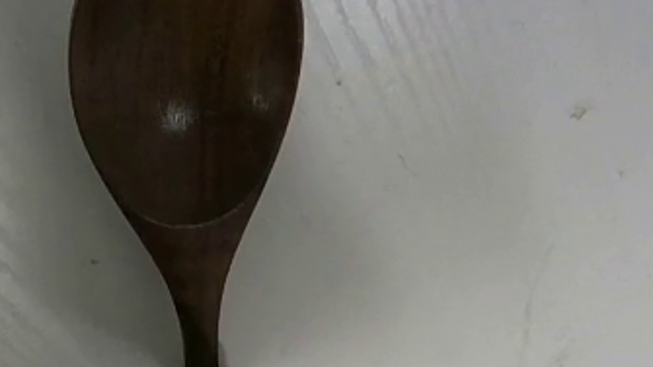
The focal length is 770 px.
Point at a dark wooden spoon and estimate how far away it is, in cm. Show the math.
Pixel: (188, 14)
Edges: (76, 114), (272, 164)
Size in pixels = √((272 - 76)² + (164 - 114)²) = 202 px
True size ≈ 2.9 cm
Depth = focal length × true size / size in pixels = 770 × 2.9 / 202 = 11.1 cm
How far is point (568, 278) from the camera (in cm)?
15.4
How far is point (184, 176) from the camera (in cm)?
11.3
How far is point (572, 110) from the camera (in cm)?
13.1
